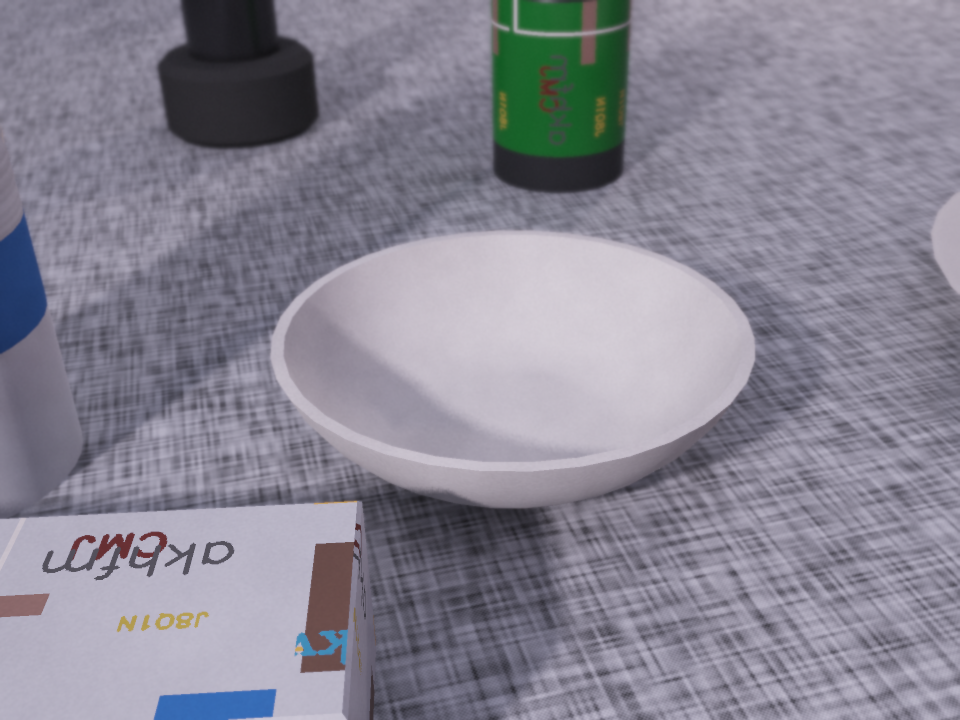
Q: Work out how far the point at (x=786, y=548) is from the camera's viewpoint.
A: 23 centimeters
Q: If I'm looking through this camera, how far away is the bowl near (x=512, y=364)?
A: 29 centimeters
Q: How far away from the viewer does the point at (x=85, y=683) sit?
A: 15 centimeters
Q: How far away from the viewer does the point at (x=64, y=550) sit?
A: 18 centimeters
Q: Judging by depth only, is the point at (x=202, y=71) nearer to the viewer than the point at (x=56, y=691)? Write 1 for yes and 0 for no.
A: 0
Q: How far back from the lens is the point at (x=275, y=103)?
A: 45 centimeters
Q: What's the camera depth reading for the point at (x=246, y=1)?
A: 44 centimeters
